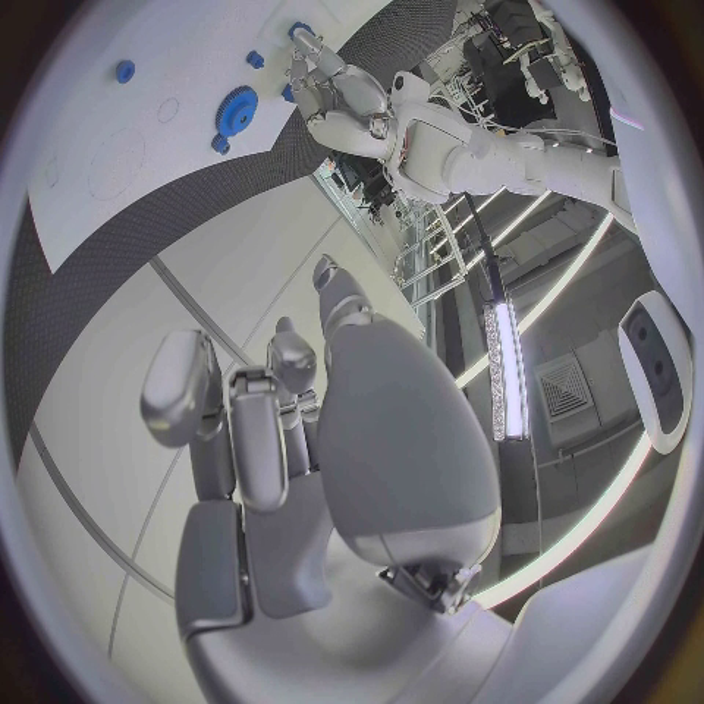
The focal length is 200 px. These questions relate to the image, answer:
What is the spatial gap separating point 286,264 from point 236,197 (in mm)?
710

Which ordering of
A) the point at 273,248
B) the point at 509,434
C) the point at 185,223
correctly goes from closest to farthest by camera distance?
1. the point at 185,223
2. the point at 509,434
3. the point at 273,248

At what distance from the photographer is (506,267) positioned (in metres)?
2.28

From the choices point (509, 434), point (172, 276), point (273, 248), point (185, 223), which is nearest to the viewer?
point (185, 223)

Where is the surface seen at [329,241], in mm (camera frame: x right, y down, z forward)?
(-100, -566, 1202)

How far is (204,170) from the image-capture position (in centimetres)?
20.9

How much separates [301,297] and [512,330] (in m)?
1.01

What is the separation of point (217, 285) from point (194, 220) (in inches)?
25.67

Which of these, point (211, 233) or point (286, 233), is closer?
point (211, 233)

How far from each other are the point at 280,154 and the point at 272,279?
69.9cm

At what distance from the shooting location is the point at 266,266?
983 millimetres

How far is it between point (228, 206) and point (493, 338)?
2.612 ft

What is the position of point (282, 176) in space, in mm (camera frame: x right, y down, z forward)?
(-176, -393, 460)

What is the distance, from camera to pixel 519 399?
0.43 m

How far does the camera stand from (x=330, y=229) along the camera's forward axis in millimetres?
1199

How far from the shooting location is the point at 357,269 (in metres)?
1.30

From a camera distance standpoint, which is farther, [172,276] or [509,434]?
[172,276]

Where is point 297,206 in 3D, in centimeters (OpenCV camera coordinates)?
(-29.1, -70.6, 106.4)

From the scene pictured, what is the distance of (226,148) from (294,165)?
1.101 feet

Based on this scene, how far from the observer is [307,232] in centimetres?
111.8

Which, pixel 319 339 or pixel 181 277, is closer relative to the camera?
pixel 181 277

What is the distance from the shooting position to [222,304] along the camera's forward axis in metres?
0.85

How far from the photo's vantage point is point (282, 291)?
3.418ft
